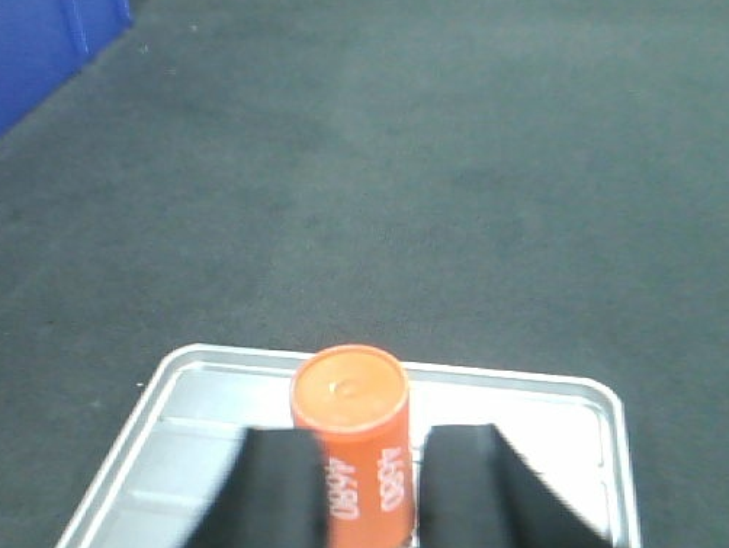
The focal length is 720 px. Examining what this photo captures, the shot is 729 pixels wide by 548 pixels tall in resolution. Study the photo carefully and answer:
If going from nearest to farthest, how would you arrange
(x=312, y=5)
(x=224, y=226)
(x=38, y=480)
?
(x=38, y=480)
(x=224, y=226)
(x=312, y=5)

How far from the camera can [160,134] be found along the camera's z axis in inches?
23.95

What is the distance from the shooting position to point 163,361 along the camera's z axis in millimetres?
393

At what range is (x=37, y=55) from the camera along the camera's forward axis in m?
0.654

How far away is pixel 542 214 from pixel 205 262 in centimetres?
22.6

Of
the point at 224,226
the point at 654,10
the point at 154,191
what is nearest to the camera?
the point at 224,226

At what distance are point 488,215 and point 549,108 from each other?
0.567ft

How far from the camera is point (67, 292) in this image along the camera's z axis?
0.442 m

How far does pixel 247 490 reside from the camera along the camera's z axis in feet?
0.296

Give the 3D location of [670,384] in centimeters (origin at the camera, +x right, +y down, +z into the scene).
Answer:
(15.3, 5.5, 36.4)

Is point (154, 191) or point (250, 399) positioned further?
point (154, 191)

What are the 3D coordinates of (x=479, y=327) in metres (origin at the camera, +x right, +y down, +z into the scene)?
(0.065, 0.030, 0.404)

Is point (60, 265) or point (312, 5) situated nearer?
point (60, 265)

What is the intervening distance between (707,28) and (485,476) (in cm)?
77.0

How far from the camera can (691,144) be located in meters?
0.551

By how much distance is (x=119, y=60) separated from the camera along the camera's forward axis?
74.5cm

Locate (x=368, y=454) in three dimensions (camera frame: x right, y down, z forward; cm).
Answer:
(0.1, 6.3, 25.4)

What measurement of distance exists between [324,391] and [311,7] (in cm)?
68.7

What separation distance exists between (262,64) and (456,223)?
33.5cm

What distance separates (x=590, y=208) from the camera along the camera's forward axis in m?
0.492

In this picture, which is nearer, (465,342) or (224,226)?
(465,342)

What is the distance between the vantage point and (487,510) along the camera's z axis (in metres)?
0.088

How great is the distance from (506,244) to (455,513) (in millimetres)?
387
